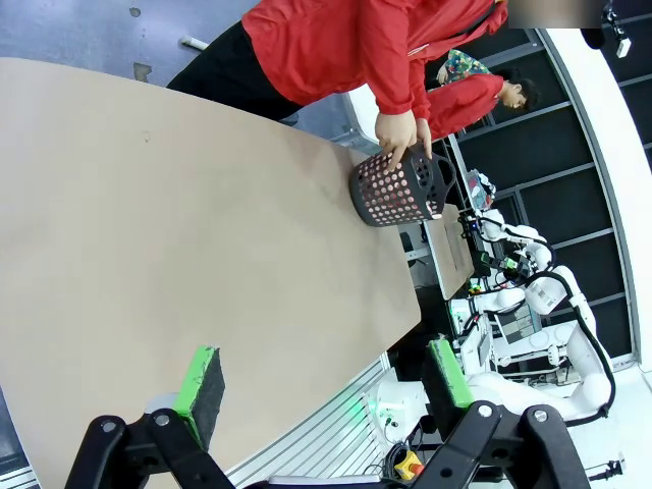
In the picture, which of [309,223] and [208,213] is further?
[309,223]

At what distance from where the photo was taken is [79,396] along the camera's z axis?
0.318 meters

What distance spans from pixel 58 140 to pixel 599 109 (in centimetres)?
513.0

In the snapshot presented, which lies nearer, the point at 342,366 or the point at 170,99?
the point at 170,99

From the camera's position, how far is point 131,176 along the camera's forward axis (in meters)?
0.451

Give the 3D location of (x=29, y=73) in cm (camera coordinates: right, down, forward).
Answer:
(-38.2, -22.7, 32.4)

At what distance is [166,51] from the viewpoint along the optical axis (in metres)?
1.693

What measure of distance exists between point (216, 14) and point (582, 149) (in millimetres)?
4400

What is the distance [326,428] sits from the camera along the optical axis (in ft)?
2.872

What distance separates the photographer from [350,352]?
80.1 cm

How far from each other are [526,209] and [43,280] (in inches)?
196.48

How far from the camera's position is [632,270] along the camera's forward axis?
3483mm

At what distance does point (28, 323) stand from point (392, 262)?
1.005 meters

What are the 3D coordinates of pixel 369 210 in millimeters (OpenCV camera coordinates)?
(121, -109, 1005)

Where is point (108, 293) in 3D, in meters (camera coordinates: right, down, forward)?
(-0.258, 0.052, 0.386)

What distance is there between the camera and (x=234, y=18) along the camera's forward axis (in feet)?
7.610

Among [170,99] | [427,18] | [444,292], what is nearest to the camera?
[170,99]

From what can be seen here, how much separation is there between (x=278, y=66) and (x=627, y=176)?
4699mm

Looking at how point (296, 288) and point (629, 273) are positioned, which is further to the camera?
point (629, 273)

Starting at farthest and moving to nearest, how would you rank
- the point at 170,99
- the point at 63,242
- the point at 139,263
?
1. the point at 170,99
2. the point at 139,263
3. the point at 63,242

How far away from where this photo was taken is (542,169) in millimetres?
4138

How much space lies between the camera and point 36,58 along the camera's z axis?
1.033 metres

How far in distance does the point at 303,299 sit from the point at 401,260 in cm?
59.8
